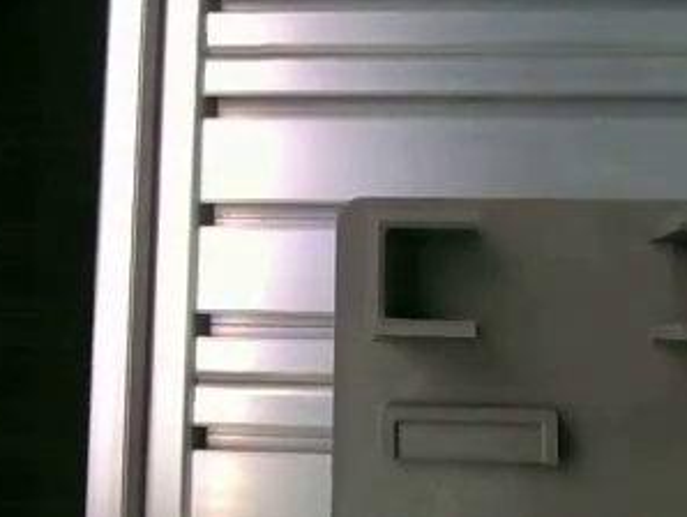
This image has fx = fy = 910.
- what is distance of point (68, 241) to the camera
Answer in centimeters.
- About 119 centimeters
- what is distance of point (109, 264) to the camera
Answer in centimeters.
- About 33 centimeters
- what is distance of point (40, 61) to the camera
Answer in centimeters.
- About 121 centimeters
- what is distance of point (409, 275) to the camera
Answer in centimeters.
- About 32 centimeters
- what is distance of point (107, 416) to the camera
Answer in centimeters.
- About 33 centimeters
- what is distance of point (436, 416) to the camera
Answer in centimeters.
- About 30 centimeters
